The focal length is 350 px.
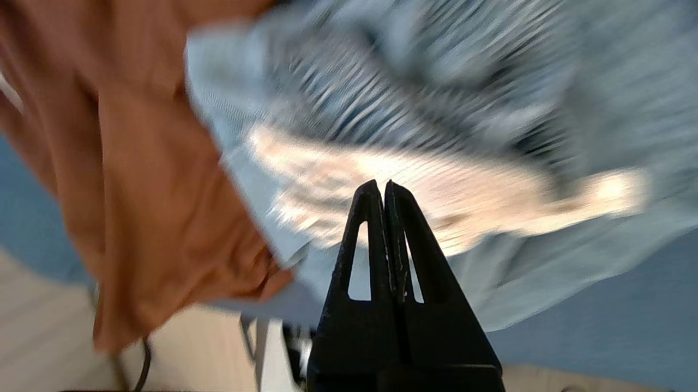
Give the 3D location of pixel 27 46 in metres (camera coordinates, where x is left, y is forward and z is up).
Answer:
(0.272, 0.293, 0.126)

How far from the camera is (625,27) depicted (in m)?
0.184

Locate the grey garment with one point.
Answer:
(381,81)

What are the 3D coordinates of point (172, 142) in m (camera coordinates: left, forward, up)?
(0.149, 0.291, 0.045)

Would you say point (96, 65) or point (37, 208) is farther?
point (37, 208)

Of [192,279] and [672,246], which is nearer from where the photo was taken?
[672,246]

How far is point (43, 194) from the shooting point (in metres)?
0.407

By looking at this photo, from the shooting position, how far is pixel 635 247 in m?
0.219

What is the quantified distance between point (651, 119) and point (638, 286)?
0.117 m

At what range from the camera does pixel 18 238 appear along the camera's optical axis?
0.465 meters

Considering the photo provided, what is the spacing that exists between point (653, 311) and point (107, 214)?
1.503 feet

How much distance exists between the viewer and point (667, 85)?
0.187 metres

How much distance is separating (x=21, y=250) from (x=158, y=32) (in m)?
0.428

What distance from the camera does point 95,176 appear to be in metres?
0.330

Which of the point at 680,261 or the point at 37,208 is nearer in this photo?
the point at 680,261

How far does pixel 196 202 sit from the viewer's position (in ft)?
1.031

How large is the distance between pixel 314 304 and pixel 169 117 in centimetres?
21.3

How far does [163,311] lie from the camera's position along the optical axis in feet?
1.145
